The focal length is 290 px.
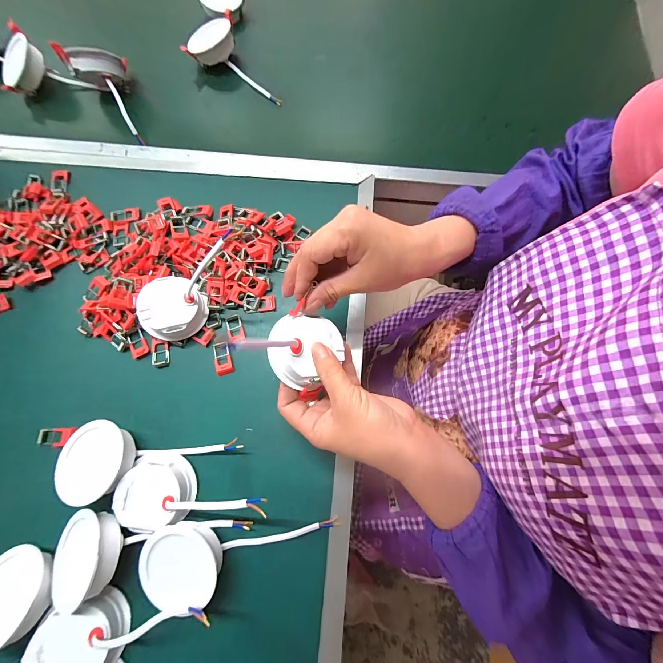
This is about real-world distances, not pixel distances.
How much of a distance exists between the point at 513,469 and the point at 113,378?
38.8 centimetres

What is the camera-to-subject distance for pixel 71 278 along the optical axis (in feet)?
1.15

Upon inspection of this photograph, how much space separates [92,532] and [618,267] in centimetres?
43.8

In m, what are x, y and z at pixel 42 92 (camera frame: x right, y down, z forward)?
(-0.444, -0.368, 0.442)

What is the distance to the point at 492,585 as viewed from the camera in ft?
0.64

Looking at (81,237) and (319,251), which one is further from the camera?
(81,237)

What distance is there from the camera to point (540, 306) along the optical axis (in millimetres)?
207

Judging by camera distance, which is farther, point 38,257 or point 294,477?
point 38,257

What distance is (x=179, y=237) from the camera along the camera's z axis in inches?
13.89

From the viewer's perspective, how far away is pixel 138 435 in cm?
30.3

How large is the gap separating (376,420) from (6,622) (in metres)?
0.34

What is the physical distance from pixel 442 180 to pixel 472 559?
1.368 feet

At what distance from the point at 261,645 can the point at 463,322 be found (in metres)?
0.37

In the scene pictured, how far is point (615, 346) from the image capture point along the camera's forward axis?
5.87 inches

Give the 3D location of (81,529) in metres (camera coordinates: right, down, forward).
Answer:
(-0.222, 0.176, 0.256)

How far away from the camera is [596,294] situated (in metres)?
0.18

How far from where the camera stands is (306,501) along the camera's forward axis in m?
0.29

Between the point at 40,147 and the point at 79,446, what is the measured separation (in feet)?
1.41

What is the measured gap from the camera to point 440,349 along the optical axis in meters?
0.33

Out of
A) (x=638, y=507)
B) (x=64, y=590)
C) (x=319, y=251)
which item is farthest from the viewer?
(x=64, y=590)

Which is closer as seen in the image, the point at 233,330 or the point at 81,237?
the point at 233,330

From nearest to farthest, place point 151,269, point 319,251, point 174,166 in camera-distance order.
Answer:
1. point 319,251
2. point 151,269
3. point 174,166

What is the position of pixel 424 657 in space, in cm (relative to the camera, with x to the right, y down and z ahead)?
(29.4, 103.1, 91.2)
